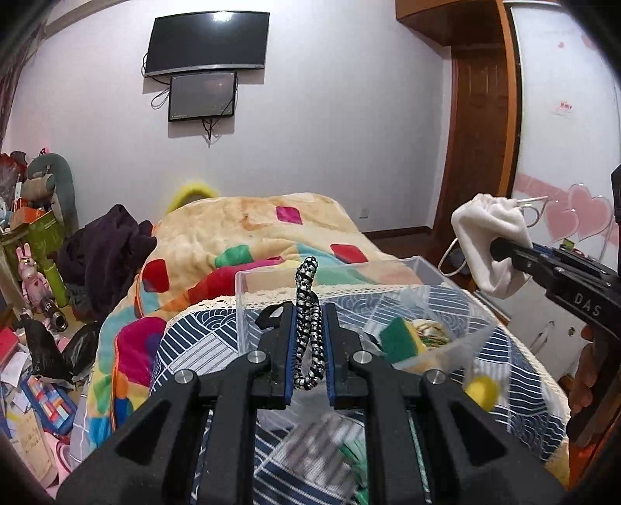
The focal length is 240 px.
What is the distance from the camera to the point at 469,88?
1.405 m

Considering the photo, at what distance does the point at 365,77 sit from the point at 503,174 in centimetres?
117.0

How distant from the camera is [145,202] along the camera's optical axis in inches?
47.94

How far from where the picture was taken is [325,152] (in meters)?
1.562

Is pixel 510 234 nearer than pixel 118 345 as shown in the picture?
Yes

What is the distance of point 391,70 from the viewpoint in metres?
1.415

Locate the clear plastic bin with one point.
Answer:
[248, 310]

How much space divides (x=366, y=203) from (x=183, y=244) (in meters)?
1.580

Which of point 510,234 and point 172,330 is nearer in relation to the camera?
point 510,234

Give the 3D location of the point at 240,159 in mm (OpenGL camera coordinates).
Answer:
(-442, 573, -1362)

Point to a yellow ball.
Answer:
[481,392]

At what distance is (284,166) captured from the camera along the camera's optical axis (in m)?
1.499

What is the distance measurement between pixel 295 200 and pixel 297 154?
0.792 meters

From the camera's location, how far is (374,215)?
78.31 inches

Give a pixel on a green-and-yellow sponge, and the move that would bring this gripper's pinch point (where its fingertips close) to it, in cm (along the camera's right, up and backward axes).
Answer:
[399,342], offset (8.8, -5.5, -8.1)

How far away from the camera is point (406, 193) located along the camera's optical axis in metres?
2.021

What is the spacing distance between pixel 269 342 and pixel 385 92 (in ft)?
6.501

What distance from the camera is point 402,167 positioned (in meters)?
1.873

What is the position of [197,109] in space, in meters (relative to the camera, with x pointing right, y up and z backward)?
(-0.636, 0.791, -1.054)

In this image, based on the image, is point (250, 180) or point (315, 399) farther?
point (250, 180)
